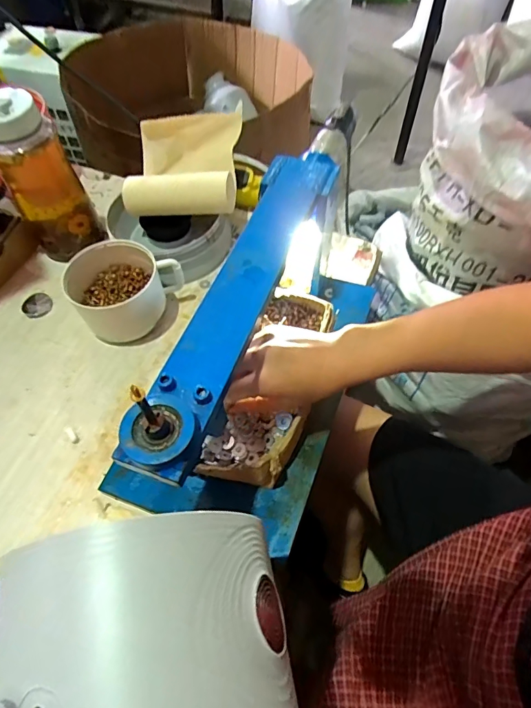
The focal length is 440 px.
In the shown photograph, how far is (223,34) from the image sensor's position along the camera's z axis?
1.272 meters

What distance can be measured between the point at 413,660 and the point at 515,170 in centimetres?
50.9

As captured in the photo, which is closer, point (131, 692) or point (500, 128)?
point (131, 692)

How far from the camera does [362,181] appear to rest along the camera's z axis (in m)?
1.977

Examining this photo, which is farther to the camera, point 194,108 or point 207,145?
point 194,108

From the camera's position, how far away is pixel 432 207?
0.551 m

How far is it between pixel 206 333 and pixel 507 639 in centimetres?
37.0

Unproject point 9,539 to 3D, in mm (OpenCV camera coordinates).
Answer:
(-253, 184, 437)

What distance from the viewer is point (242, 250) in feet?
1.288

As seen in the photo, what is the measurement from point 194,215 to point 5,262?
0.266 metres

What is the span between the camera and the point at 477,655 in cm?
39.8

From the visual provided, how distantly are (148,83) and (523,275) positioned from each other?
4.400ft

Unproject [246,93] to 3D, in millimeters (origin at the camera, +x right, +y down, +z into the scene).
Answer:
(-59, -806, 1367)

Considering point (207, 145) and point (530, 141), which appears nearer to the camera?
point (530, 141)

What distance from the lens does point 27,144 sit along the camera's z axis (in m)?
0.517

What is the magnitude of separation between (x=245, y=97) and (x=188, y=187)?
3.141ft

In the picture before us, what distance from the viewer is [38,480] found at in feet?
1.546

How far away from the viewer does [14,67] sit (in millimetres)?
1460

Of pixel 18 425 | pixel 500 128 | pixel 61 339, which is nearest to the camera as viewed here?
pixel 500 128

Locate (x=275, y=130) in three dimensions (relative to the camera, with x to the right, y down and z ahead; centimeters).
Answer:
(2.4, -52.8, 104.5)

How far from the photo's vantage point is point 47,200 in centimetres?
58.7

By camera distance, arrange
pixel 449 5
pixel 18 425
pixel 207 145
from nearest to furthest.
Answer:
pixel 18 425 < pixel 207 145 < pixel 449 5

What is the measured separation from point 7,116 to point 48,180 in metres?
0.096
